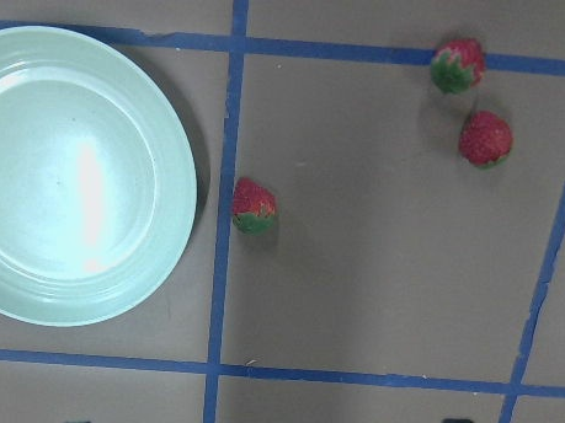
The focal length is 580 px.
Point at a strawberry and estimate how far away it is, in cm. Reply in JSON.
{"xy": [458, 60], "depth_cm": 34.6}
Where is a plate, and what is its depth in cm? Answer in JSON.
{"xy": [48, 169], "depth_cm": 39.6}
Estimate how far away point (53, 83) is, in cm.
37.5
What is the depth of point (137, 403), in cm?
46.4
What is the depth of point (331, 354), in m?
0.45
